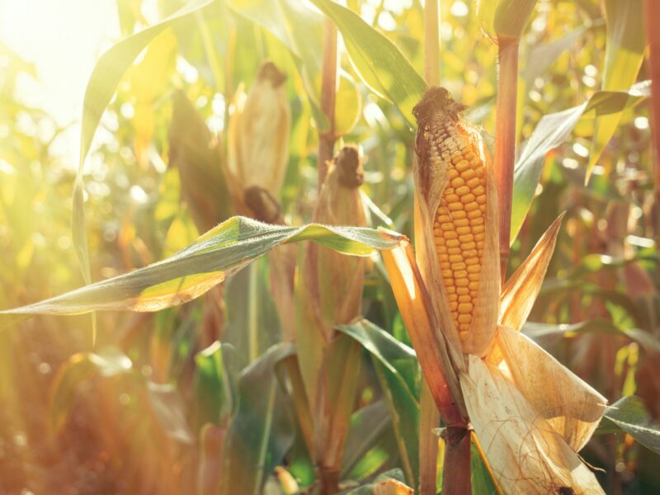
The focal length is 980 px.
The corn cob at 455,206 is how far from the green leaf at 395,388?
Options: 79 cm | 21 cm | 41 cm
21 cm
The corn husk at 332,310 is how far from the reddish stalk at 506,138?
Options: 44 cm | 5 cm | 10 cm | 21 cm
21 cm
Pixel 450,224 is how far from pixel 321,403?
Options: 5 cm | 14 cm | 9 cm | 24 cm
24 cm
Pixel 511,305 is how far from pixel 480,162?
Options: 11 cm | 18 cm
11 cm
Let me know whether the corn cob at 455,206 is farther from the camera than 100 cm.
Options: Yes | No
No
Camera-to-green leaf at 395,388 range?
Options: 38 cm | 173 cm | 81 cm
81 cm
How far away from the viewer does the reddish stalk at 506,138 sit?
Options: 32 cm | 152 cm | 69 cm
69 cm
